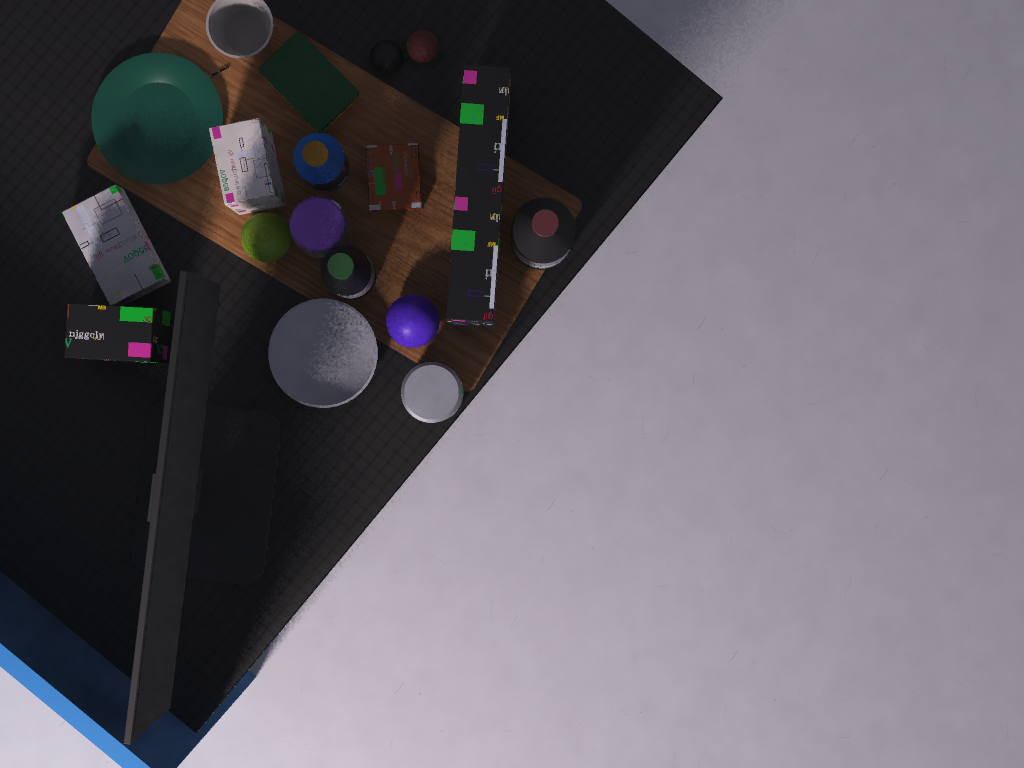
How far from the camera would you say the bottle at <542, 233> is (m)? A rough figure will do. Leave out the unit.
2.8
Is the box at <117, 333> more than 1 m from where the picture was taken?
yes
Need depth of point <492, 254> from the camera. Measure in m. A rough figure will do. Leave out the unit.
2.9
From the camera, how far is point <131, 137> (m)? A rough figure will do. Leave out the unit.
3.1
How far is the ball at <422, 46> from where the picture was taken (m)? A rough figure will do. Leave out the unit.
3.1
